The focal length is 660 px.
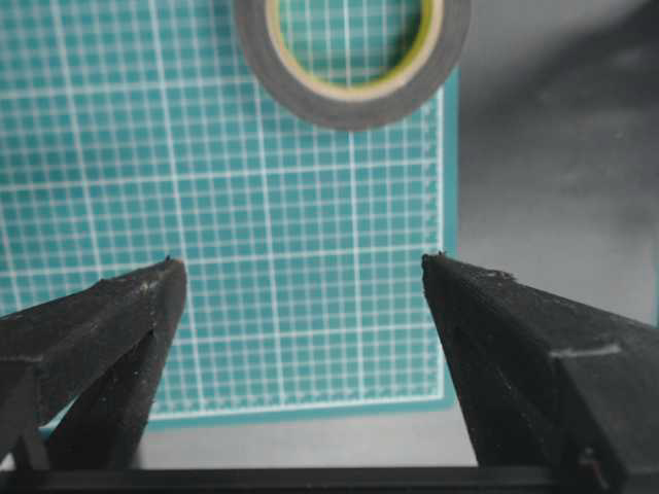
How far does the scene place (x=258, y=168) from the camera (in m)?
0.365

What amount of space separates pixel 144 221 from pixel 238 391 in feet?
0.394

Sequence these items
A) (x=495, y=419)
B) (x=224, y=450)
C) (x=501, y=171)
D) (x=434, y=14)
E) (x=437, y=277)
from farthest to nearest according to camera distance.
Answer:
(x=224, y=450) → (x=501, y=171) → (x=434, y=14) → (x=437, y=277) → (x=495, y=419)

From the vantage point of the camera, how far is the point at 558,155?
14.58 inches

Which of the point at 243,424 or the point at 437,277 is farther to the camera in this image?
the point at 243,424

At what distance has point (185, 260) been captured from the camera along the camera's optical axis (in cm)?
38.0

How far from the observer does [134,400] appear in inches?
5.20

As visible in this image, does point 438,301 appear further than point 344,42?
No

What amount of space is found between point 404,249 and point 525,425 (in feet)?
0.841

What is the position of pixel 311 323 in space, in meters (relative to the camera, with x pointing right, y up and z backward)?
(-0.003, -0.049, -0.394)

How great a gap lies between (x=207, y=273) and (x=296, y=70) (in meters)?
0.130

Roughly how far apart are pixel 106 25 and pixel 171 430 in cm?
24.6

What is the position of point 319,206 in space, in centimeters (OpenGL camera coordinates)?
(0.2, 2.1, -37.2)

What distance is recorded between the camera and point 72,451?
12.3 centimetres

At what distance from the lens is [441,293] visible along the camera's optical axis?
148mm

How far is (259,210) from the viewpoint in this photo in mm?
372

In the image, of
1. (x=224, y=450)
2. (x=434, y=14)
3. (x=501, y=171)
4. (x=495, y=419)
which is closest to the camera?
(x=495, y=419)

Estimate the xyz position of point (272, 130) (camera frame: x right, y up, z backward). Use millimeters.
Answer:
(-24, 62, -359)

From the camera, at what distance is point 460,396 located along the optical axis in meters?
0.139

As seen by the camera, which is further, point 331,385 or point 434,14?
point 331,385

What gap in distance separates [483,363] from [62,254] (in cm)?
30.1

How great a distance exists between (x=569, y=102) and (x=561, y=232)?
0.075 metres

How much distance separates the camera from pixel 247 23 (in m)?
0.321
